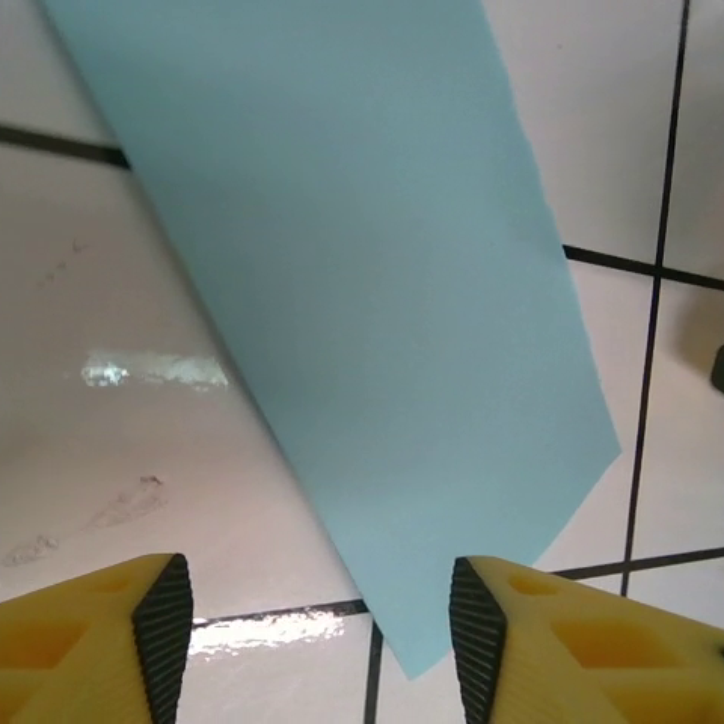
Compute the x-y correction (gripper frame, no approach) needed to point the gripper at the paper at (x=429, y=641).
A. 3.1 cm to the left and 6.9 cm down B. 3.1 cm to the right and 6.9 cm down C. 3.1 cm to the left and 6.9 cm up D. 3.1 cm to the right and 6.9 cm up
B
